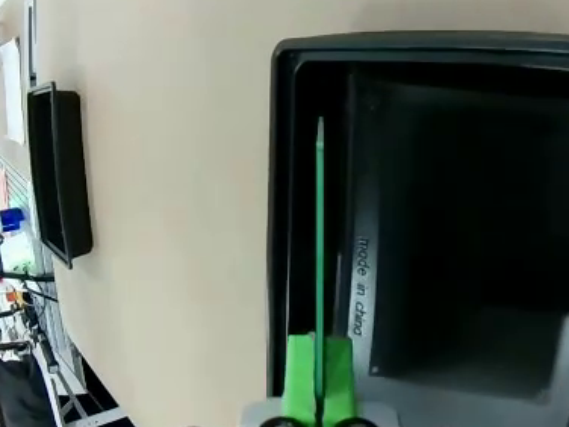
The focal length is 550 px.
### what depth is the tray at pixel (463,56) at
Give it in centimetres. Format: JSON
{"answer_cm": 13.6}

### Is the spot at pixel (489,105) more in the foreground than the spot at pixel (129,389)? Format: JSON
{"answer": true}

### How far does the camera sit from the spot at pixel (176,140) in centimetres? Format: JSON
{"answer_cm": 34.4}

### how far away is the spot at pixel (376,221) from the camera in this shot
Give it in centimetres. Format: JSON
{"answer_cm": 20.8}

